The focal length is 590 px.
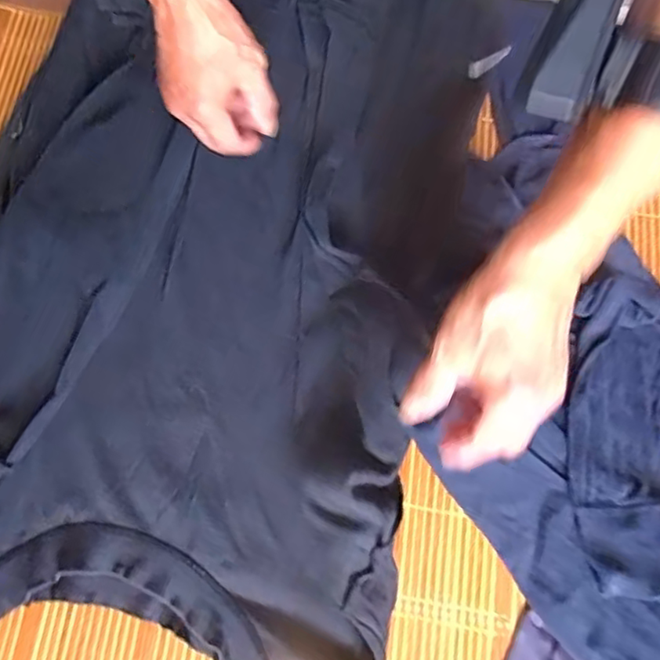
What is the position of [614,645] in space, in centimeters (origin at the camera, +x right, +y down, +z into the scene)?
(19.4, 22.2, 45.8)

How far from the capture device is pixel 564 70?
323 mm

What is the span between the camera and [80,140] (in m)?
0.478

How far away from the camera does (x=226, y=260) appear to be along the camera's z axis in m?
0.504

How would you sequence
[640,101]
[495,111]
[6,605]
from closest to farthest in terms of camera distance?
[640,101]
[6,605]
[495,111]

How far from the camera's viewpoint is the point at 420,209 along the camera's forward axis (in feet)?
1.724

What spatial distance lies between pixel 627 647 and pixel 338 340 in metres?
0.295

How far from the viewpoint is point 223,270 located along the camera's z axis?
1.642ft

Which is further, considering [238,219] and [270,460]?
[238,219]

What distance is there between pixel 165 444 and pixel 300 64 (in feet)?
1.228

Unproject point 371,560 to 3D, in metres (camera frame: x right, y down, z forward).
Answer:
(0.025, 0.164, 0.436)

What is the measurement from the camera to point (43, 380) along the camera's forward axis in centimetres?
42.6

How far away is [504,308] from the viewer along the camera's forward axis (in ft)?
1.172

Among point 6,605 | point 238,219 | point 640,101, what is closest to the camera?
point 640,101

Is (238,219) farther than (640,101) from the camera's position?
Yes

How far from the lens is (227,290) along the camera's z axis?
0.498 metres

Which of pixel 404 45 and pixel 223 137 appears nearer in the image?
pixel 223 137

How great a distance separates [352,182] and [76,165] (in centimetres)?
24.2

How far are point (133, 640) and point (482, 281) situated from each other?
1.158ft

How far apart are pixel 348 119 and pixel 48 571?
0.455 meters

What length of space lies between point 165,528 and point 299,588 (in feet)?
0.355

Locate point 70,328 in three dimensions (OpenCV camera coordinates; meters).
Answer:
(-0.209, -0.002, 0.440)

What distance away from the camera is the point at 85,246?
44.8 cm
